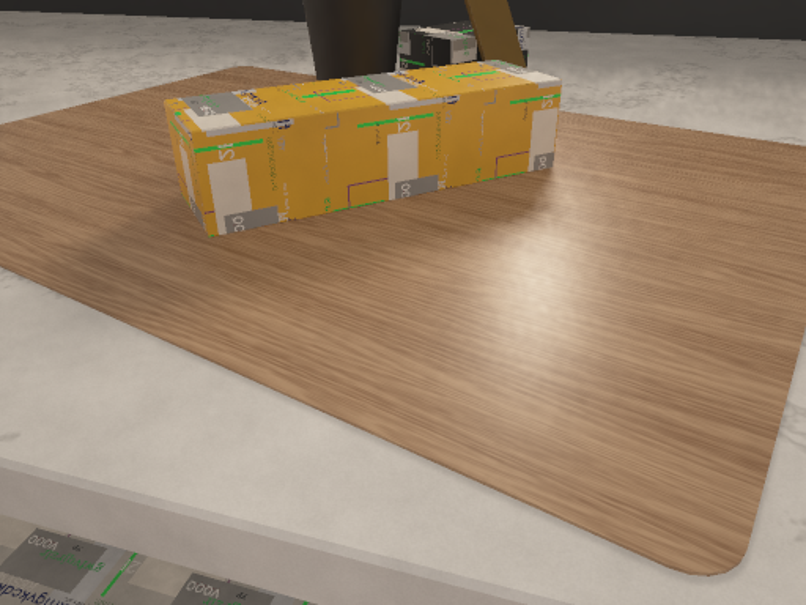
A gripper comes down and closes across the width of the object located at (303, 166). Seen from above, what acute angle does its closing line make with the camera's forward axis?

27°

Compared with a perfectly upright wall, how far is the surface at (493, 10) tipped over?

28°

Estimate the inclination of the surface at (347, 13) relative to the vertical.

6°

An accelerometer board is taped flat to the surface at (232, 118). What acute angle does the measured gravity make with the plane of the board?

89°

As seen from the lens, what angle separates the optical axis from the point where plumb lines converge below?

59°

